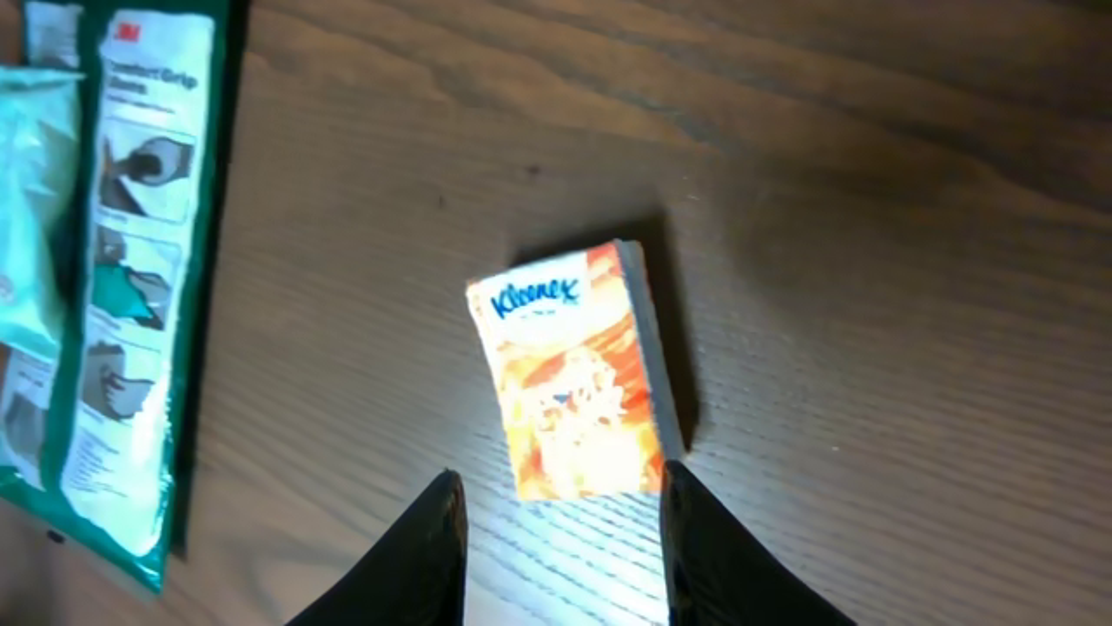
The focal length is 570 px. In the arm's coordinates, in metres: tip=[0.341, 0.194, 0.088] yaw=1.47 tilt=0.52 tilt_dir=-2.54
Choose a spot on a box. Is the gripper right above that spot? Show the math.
Box: at (574, 372)
Going straight down, the gripper lands at: (636, 425)
Offset right in the image ≈ -0.018 m
Offset up in the image ≈ 0.014 m
Image right, in the arm's axes = (cos(yaw), sin(yaw)) = (cos(1.47), sin(1.47)) = (0.101, 0.995)
Image up, in the arm's axes = (-sin(yaw), cos(yaw)) = (-0.995, 0.101)
Move = offset right · image right + offset up · image up = -0.018 · (0.101, 0.995) + 0.014 · (-0.995, 0.101) = (-0.016, -0.016) m
New position = tip + move = (0.341, 0.194) + (-0.016, -0.016) = (0.325, 0.178) m
Distance to move = √((-0.016)² + (-0.016)²) = 0.023 m
Lined up (within 0.02 m)? 0.023 ≥ 0.02, so no
